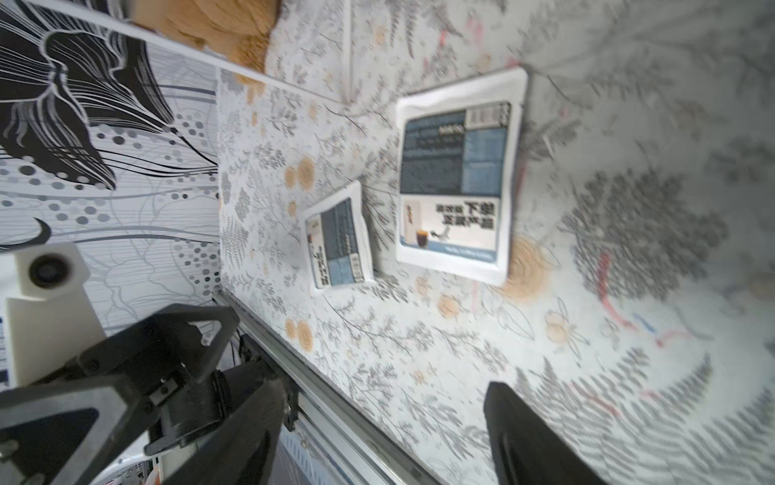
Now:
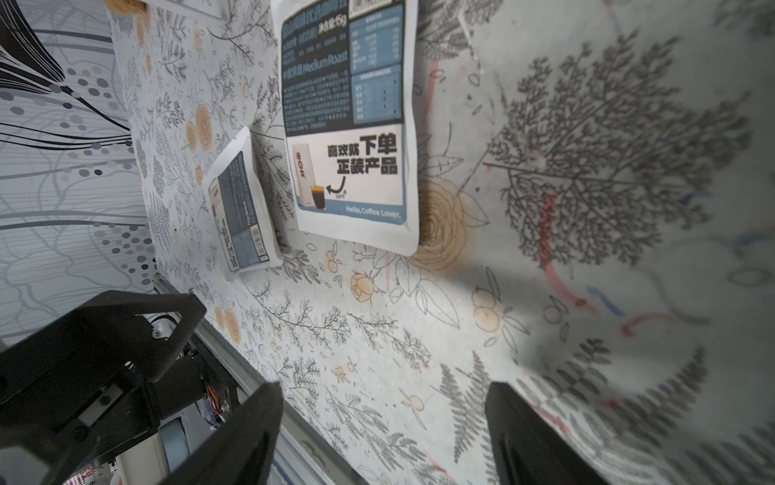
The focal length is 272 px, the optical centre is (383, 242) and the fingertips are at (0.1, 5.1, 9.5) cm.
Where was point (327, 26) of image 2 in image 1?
[447, 130]
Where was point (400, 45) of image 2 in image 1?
[503, 150]
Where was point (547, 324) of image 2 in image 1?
[603, 337]
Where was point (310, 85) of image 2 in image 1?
[427, 163]
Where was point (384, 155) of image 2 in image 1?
[484, 216]
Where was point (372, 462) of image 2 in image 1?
[443, 454]
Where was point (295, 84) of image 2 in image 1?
[414, 160]
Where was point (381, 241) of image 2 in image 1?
[474, 274]
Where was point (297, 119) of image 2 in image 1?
[412, 184]
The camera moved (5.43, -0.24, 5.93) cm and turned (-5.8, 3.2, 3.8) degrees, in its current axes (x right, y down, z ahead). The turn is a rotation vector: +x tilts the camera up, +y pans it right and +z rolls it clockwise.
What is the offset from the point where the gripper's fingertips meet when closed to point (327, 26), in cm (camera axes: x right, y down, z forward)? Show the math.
Same point in image 1: (447, 130)
Lens distortion: small
Without the rotation = (447, 130) rotated by (5.8, -3.2, -3.8) degrees = (425, 94)
Disparity in x = 425 - 327 = 98 px
Pixels from centre = 425 - 383 = 42 px
Depth = (focal length * move right - pixels from centre * move ahead) / disparity = (272 * 5.43 - 42 * 5.93) / 98 = (1476.96 - 249.06) / 98 = 1227.9 / 98 = 12.5 cm
Right of the camera ≈ -2.6 cm
Down from the camera ≈ -9.3 cm
Offset = (right, down, depth) - fingertips = (-2.6, -9.3, 12.5) - (0.1, 5.1, 9.5) = (-2.7, -14.4, 3.0) cm
Is that point where the fingertips would close? no
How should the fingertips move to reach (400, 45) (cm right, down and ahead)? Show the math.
Same point in image 1: (503, 150)
Lens distortion: small
Without the rotation = (503, 150) rotated by (5.8, -3.2, -3.8) degrees = (482, 113)
Disparity in x = 482 - 400 = 82 px
Pixels from centre = 482 - 383 = 99 px
Depth = (focal length * move right - pixels from centre * move ahead) / disparity = (272 * 5.43 - 99 * 5.93) / 82 = (1476.96 - 587.07) / 82 = 889.89 / 82 = 10.9 cm
Right of the camera ≈ 0.7 cm
Down from the camera ≈ -7.4 cm
Offset = (right, down, depth) - fingertips = (0.7, -7.4, 10.9) - (0.1, 5.1, 9.5) = (0.6, -12.5, 1.4) cm
Is that point where the fingertips would close? no
